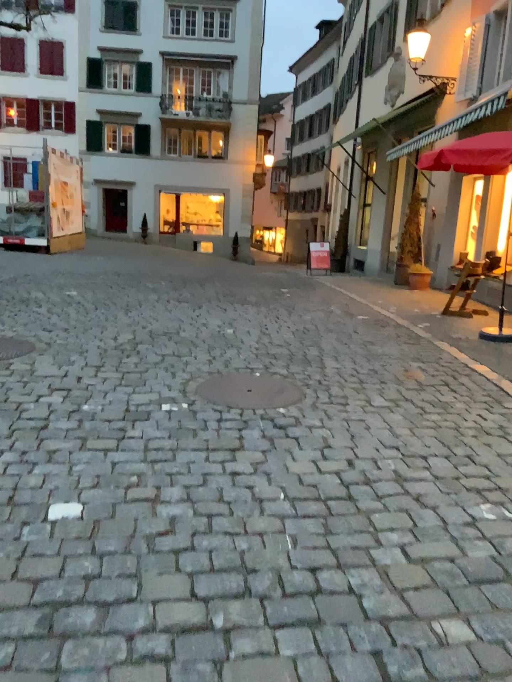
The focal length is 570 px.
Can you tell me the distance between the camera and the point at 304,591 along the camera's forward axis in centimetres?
201

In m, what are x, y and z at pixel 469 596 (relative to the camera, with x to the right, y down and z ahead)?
(0.76, 0.94, 2.02)

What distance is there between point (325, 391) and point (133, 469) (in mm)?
1753

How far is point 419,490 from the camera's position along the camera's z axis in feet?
9.07

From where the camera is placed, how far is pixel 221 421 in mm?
3490

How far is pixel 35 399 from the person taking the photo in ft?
11.7

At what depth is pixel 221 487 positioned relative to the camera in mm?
2703

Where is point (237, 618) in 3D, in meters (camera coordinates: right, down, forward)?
(-0.06, 0.93, 1.86)

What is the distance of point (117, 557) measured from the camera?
2123 mm

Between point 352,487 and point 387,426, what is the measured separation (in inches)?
34.6

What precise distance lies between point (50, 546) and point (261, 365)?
2.70 m

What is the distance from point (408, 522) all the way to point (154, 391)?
2002mm

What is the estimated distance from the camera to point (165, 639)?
1.74 meters

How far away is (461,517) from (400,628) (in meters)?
0.83

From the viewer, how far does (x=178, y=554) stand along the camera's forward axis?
85.5 inches

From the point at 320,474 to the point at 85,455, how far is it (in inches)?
47.5

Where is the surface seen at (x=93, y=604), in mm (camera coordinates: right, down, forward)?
(-531, 893, 1863)

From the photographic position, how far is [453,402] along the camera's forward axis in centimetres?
411
